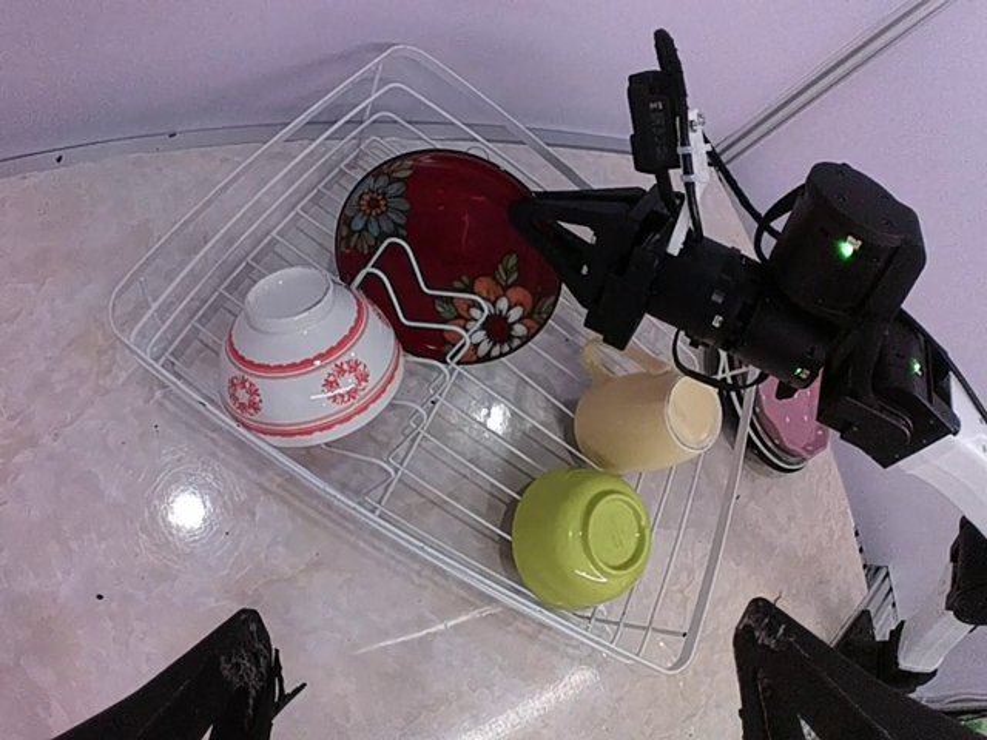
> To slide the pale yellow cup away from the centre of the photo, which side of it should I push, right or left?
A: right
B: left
B: left
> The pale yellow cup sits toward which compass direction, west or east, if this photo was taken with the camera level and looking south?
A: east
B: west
B: west
